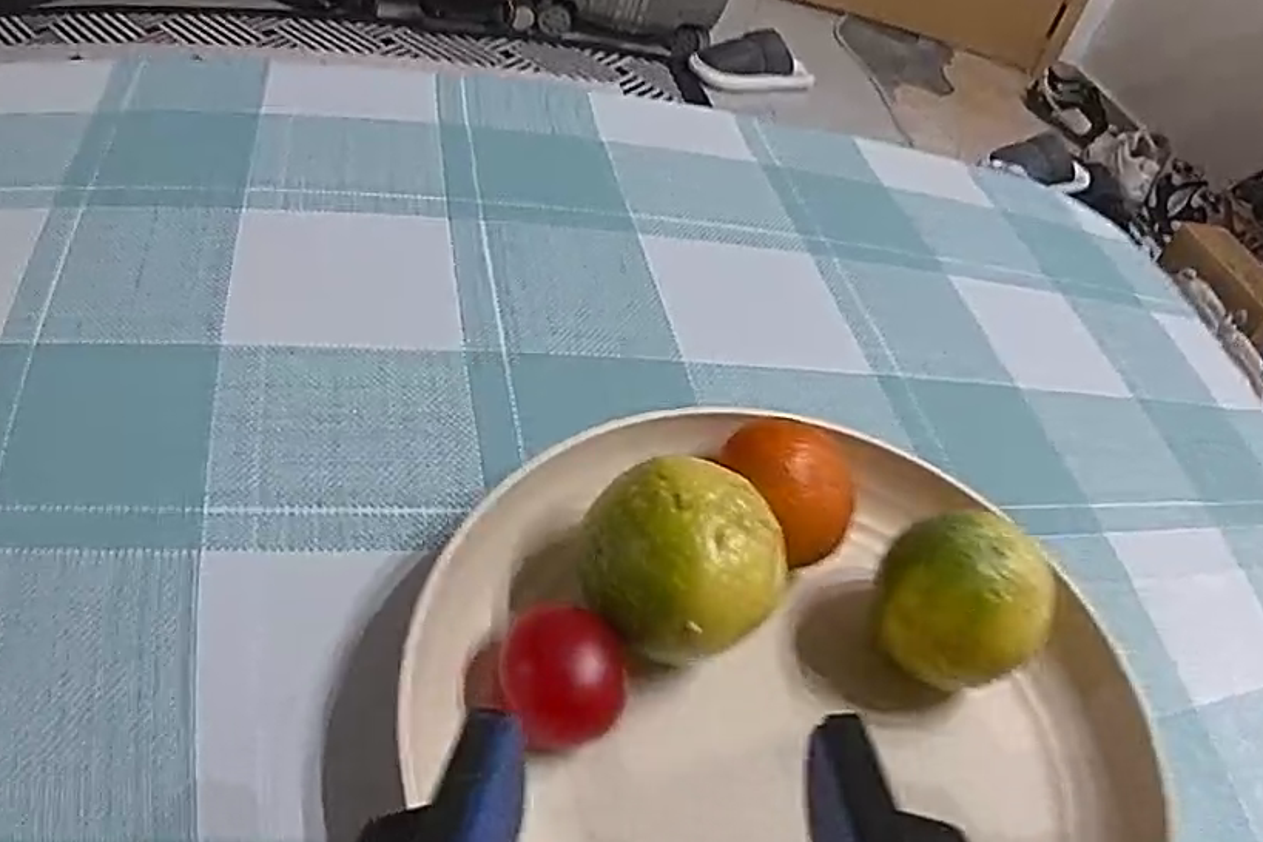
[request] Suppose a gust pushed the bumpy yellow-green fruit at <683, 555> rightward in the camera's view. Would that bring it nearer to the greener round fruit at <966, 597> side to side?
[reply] yes
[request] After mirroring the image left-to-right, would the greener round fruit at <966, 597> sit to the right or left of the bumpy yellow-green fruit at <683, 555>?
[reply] left
